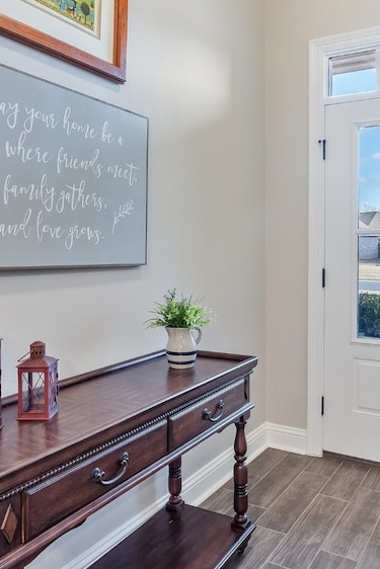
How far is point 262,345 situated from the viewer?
9.92ft

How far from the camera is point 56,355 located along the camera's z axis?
5.49 ft

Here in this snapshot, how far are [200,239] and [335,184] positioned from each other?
94 centimetres

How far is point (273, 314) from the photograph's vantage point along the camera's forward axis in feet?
9.97

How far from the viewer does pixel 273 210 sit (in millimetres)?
2999

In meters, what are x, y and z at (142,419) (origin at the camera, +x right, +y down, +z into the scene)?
(-0.13, 0.37, 1.40)

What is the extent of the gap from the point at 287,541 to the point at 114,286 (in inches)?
50.4

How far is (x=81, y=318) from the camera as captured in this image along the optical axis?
1762 mm

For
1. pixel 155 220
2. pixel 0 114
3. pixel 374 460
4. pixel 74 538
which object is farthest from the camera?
pixel 374 460

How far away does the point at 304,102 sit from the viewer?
2.85 meters

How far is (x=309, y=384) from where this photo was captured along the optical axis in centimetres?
292

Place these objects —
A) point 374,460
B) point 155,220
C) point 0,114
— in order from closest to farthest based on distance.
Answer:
point 0,114 → point 155,220 → point 374,460

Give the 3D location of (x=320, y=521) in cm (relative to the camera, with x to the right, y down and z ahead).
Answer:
(59, 105, 222)

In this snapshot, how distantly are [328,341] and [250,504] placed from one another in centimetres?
100

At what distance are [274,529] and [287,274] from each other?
139cm

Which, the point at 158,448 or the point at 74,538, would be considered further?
the point at 74,538

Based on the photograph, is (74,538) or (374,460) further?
(374,460)

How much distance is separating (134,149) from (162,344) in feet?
2.74

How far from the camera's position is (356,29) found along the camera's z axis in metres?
2.64

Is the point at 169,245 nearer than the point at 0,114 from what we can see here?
No

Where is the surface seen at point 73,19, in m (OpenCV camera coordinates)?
(-0.39, -0.90, 1.65)

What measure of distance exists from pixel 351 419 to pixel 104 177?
1.98m

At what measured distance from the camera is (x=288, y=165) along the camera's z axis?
9.59 ft
